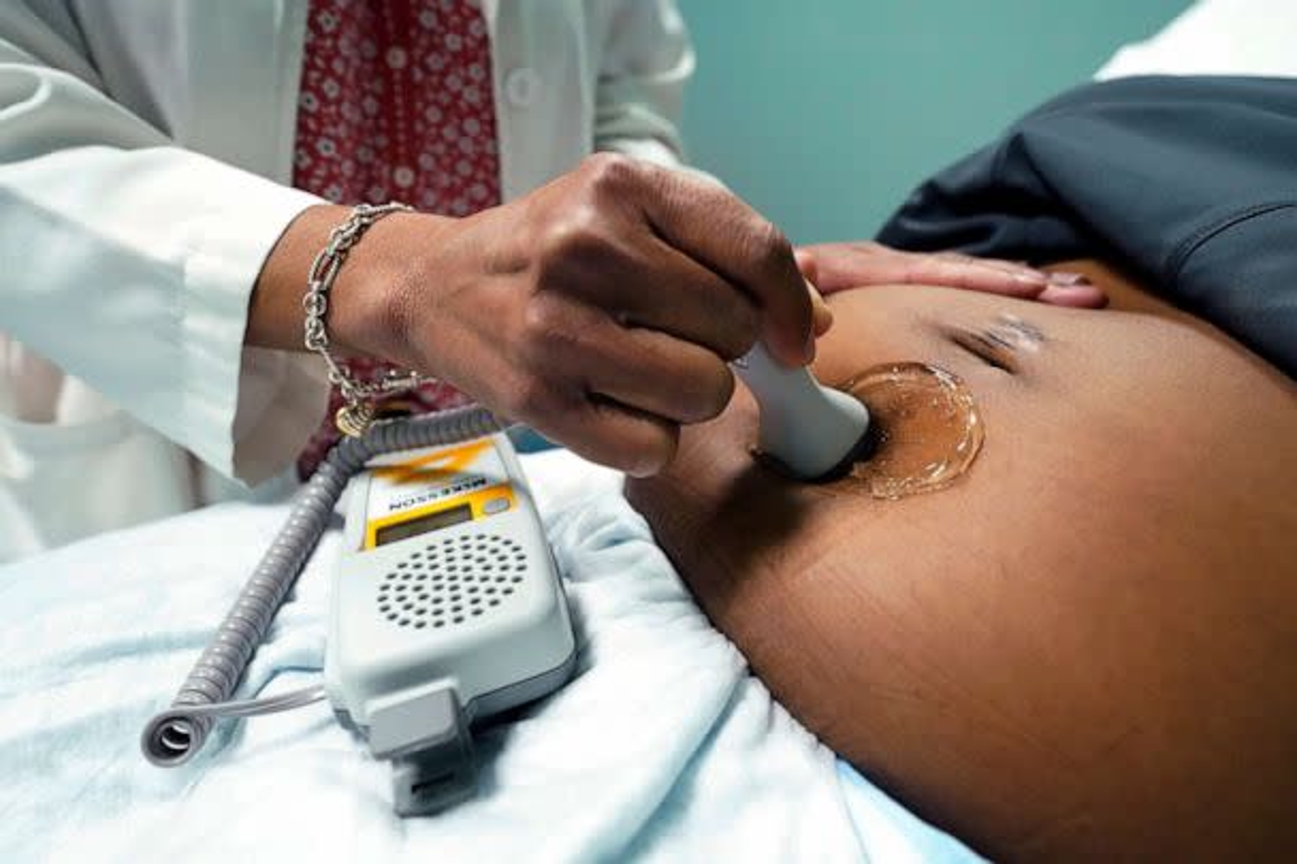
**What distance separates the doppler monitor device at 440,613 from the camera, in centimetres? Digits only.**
25.4

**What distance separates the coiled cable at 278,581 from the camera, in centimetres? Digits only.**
31.8

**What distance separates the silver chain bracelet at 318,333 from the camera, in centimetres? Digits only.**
31.2

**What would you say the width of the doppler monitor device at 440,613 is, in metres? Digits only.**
0.066

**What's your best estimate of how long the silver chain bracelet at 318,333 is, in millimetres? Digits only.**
76

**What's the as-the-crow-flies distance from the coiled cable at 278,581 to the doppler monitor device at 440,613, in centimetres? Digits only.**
9.5

